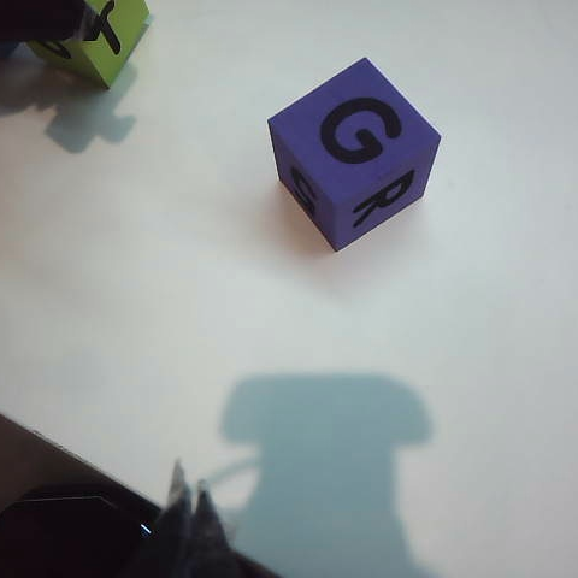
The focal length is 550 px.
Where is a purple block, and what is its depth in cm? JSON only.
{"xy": [354, 149], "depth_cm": 21.9}
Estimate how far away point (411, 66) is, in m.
0.28
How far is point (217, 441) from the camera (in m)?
0.24
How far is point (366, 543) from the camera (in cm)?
21.8
